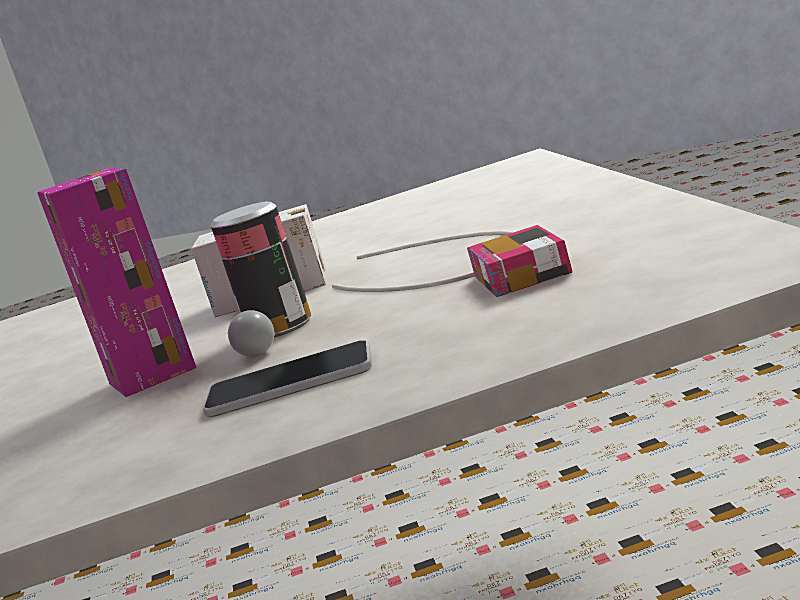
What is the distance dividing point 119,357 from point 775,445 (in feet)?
4.207

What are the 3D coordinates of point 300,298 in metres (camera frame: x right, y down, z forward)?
(-0.097, -0.001, 1.122)

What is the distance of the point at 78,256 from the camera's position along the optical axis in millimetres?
1033

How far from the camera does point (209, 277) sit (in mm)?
1257

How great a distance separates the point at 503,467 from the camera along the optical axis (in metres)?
2.187

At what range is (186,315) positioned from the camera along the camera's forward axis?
51.99 inches

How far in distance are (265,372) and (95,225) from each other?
0.211 meters

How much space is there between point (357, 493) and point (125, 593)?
0.472 m

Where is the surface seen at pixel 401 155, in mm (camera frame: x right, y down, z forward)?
(7, -650, 5204)

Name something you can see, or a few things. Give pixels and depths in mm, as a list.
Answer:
- phone [288,378]: 949 mm

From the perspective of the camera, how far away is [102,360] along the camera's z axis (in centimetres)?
110.7

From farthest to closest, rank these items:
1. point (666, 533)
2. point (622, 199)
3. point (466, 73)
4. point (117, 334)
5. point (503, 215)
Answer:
point (466, 73) → point (666, 533) → point (503, 215) → point (622, 199) → point (117, 334)

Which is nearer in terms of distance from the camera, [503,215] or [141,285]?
[141,285]

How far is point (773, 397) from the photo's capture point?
2140 mm

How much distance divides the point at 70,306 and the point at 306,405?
0.785 metres

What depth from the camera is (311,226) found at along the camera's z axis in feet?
4.245

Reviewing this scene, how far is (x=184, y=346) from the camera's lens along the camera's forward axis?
1085 mm

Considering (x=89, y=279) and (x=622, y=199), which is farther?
(x=622, y=199)
